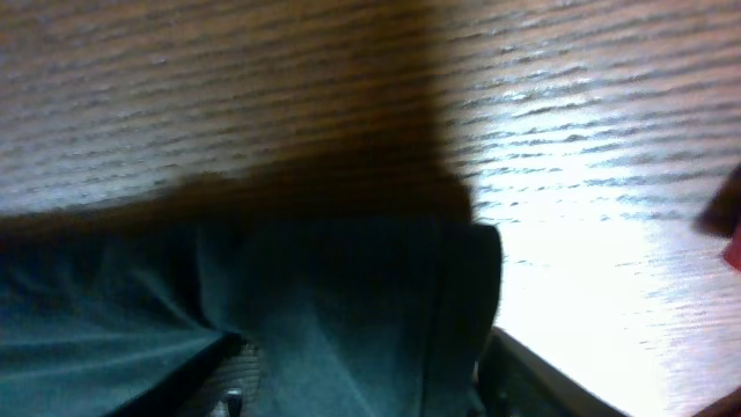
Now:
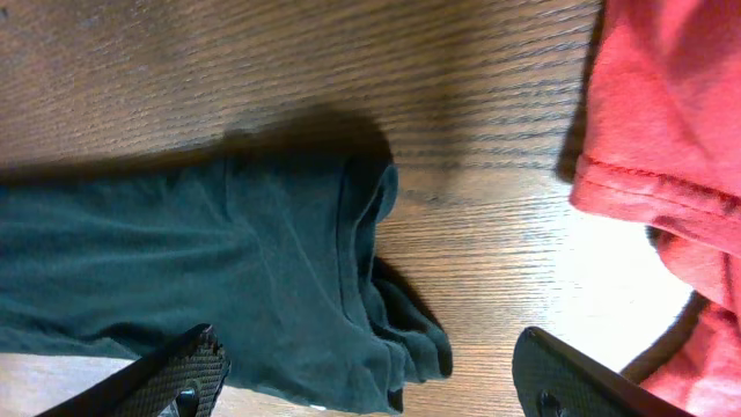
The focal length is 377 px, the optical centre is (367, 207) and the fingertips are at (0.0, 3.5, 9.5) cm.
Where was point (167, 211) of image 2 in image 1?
[80, 320]
